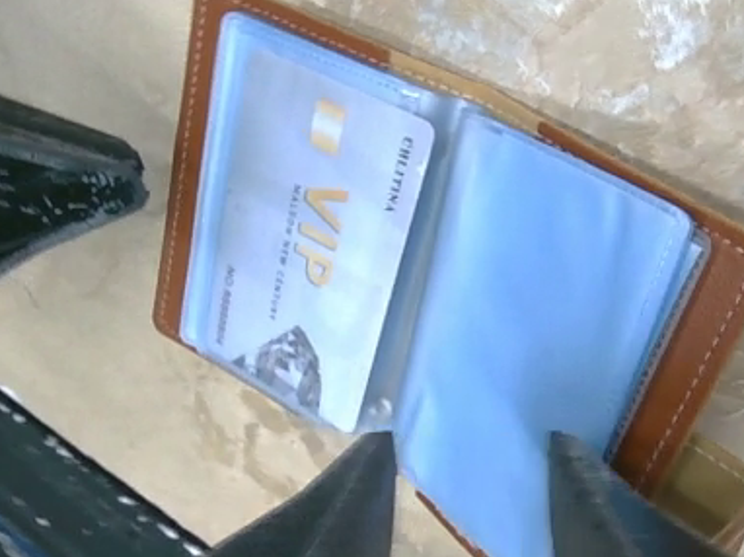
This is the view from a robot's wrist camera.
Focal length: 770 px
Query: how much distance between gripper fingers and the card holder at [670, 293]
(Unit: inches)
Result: Roughly 1.9 inches
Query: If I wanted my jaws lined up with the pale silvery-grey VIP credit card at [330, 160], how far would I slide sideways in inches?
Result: Left by 1.3 inches
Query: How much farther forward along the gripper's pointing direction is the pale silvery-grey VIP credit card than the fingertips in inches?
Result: Roughly 2.7 inches
